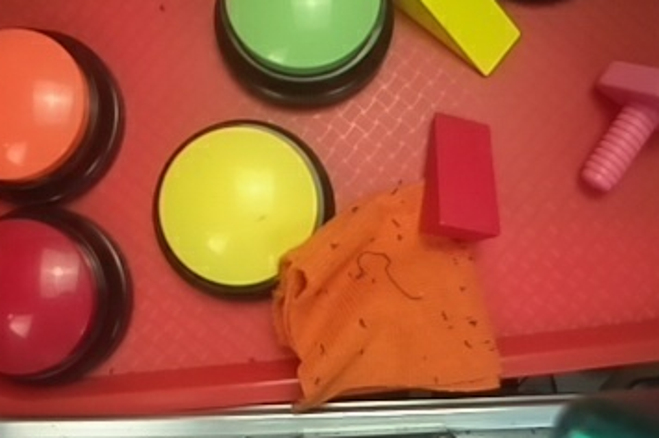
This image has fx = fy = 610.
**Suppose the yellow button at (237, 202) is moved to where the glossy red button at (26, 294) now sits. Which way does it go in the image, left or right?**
left

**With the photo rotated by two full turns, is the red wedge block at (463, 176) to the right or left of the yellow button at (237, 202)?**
right

